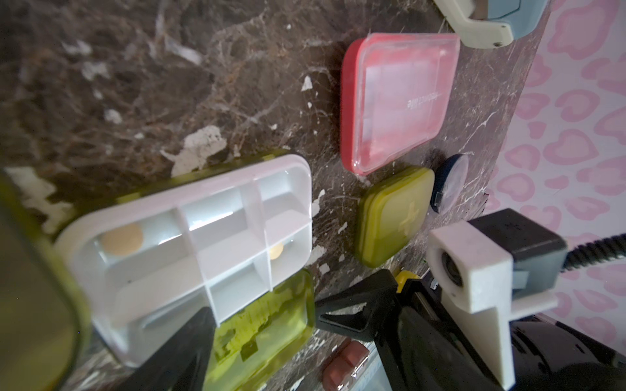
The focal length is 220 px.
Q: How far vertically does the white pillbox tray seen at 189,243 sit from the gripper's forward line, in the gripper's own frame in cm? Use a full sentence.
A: Aligning the fingers with the white pillbox tray seen at 189,243, as seen in the wrist camera, takes a vertical move of 3.3 centimetres up.
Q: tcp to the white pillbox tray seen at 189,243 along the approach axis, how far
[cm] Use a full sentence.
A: The white pillbox tray seen at 189,243 lies ahead of the gripper tips, along the gripper axis, by 0.6 centimetres.
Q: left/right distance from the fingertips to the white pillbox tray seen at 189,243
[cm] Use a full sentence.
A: The left-right offset of the white pillbox tray seen at 189,243 with respect to the end effector is 4.5 centimetres to the left.
